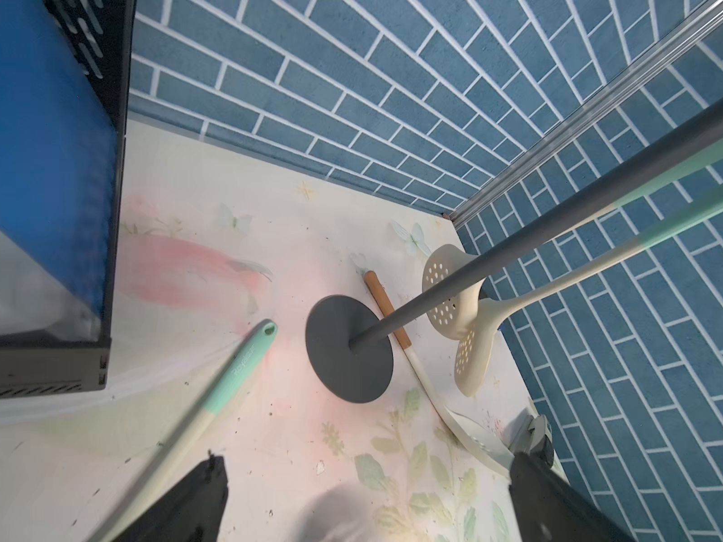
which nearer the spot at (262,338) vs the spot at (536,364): the spot at (262,338)
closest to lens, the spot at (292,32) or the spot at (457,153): the spot at (292,32)
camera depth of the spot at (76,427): 0.22 m
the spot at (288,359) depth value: 0.34 m
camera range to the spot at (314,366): 0.36 m
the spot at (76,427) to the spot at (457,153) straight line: 0.66 m
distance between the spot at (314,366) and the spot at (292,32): 0.37 m
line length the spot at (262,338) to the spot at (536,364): 0.65 m
